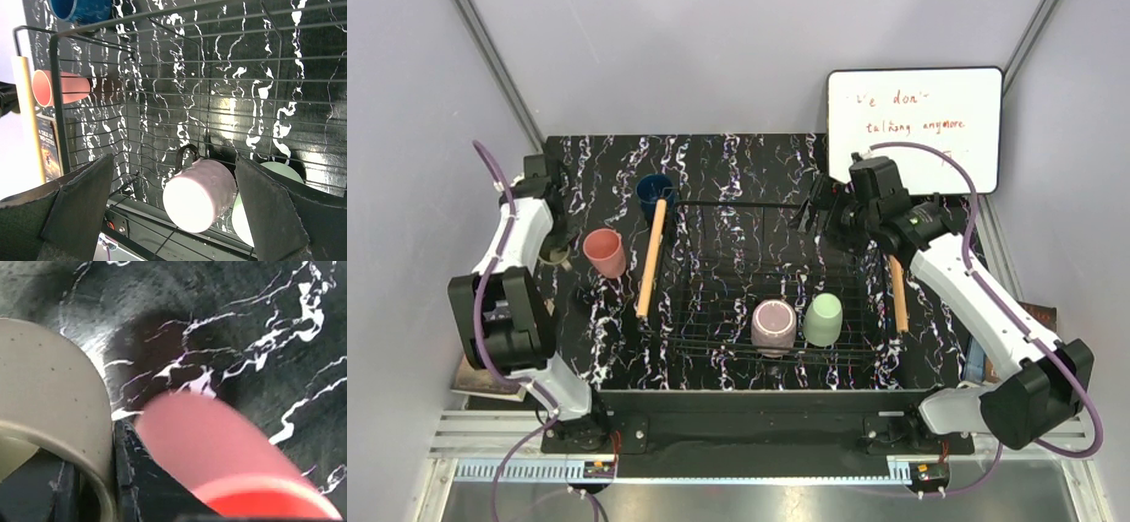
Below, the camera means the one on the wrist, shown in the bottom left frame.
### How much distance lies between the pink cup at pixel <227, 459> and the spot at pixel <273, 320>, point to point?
About 10.6 cm

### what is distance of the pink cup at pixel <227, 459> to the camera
About 17.0 cm

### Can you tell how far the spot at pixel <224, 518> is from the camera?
About 4.1 cm

